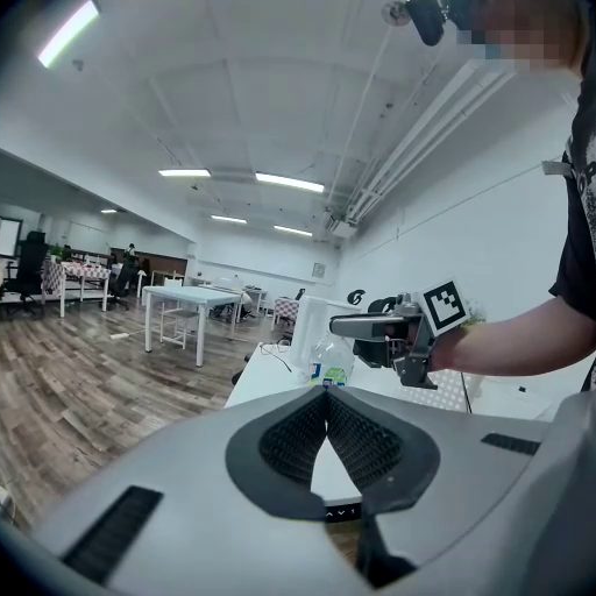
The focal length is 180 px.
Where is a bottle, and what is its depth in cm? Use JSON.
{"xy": [331, 356], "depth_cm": 23.5}
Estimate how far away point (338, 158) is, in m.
2.867
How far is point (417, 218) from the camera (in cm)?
211.2
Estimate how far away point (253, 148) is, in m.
2.759
